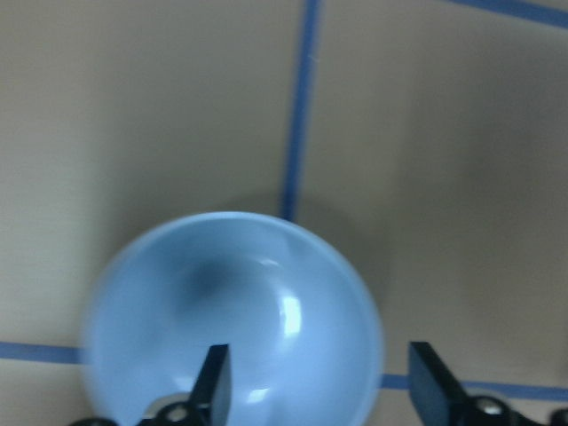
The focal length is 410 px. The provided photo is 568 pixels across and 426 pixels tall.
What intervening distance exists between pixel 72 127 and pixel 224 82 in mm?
83

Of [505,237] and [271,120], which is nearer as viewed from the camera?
[271,120]

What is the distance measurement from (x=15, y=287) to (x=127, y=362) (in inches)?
2.87

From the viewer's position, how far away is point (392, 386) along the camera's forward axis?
253mm

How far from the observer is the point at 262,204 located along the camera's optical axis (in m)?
0.231

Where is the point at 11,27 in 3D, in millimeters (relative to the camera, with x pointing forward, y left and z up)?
(206, 138, 94)

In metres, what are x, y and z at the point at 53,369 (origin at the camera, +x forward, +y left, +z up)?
(0.227, 0.129, -0.086)

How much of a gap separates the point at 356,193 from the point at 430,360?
4.71 inches

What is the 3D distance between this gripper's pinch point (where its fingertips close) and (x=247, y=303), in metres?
0.081

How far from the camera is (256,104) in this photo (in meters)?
0.226

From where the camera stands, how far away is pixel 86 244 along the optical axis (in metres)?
0.222

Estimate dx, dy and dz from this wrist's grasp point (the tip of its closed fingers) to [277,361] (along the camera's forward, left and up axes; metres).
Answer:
(0.077, 0.018, -0.027)

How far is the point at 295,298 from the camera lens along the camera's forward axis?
0.236 metres

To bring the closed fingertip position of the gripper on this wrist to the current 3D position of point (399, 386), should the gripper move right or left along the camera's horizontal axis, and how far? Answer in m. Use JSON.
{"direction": "right", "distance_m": 0.057}

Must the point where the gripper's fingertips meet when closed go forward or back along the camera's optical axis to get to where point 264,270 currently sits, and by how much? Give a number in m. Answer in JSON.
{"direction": "forward", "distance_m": 0.073}

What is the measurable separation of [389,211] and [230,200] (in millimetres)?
93

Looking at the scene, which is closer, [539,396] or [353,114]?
[353,114]

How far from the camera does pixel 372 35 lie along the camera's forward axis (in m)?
0.230

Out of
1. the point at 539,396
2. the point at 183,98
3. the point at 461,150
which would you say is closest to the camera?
the point at 183,98

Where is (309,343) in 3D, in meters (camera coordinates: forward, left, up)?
(0.239, -0.013, -0.074)

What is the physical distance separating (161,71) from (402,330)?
203 mm

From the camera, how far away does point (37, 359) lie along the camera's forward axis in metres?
0.225

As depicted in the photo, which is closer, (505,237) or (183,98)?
(183,98)

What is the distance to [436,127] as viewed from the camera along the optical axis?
241 mm

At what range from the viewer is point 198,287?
0.752ft

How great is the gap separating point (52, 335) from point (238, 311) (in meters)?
0.101

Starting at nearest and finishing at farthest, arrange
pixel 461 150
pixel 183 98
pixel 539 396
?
pixel 183 98
pixel 461 150
pixel 539 396
